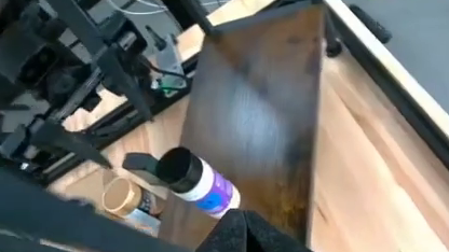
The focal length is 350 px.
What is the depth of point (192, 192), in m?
0.360
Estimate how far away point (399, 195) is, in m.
0.451
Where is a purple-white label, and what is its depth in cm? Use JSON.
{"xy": [215, 201], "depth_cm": 38.9}
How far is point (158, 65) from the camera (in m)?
0.768
